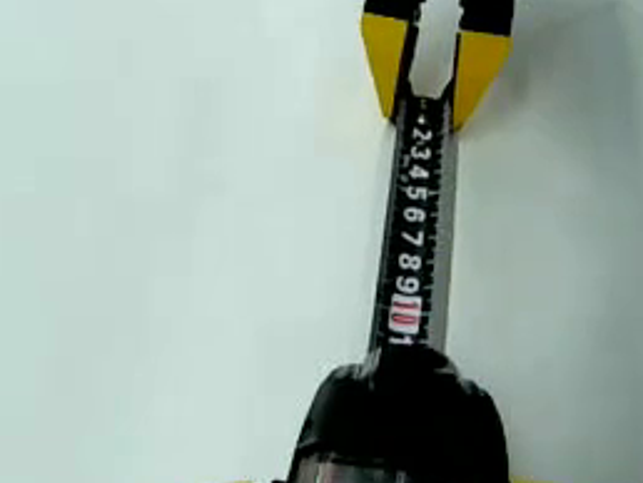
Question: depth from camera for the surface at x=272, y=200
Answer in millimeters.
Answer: 222

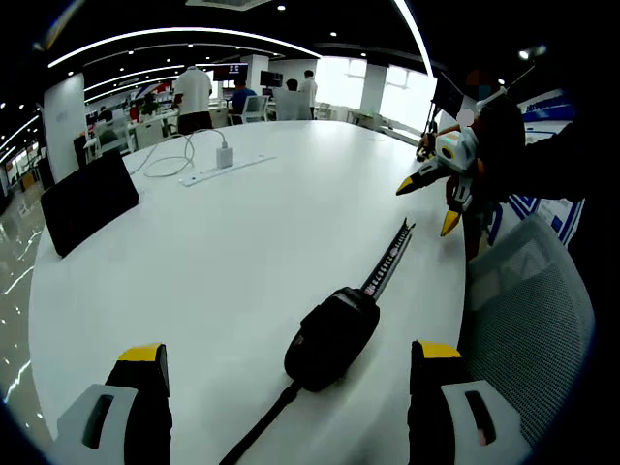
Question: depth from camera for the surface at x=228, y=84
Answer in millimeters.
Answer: 3154

